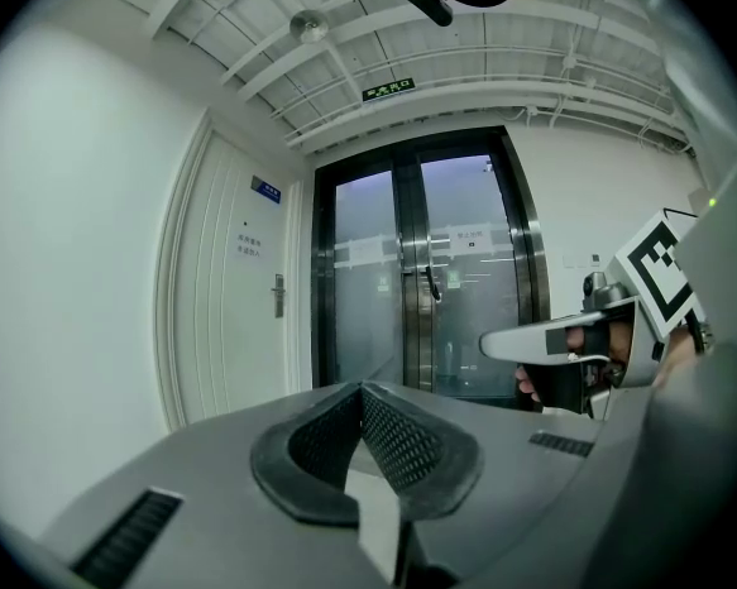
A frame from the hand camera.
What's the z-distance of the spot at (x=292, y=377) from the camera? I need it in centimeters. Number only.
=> 139
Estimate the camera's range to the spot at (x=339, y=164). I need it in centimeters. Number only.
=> 168
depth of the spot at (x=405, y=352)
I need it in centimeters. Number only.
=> 144
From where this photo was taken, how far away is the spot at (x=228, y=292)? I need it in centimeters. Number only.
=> 97
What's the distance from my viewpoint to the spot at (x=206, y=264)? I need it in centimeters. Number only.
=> 84
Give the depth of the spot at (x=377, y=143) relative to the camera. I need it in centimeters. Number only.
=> 154
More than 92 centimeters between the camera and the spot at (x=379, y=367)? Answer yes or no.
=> Yes.
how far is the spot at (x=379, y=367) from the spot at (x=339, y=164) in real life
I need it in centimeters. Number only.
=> 196
